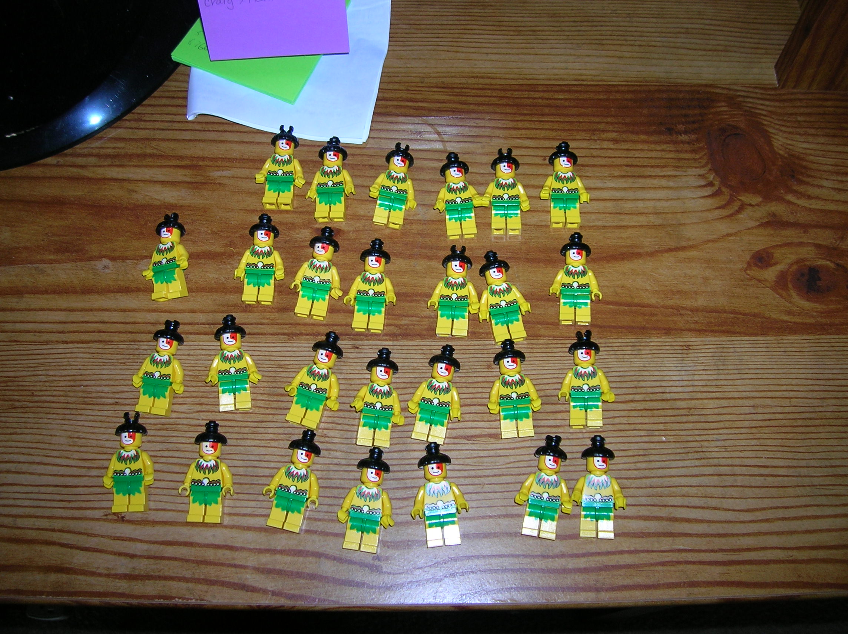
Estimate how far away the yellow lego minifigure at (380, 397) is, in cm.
40.3
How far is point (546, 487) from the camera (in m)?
0.39
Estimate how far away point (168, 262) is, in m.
0.43
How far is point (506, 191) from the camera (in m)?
0.43
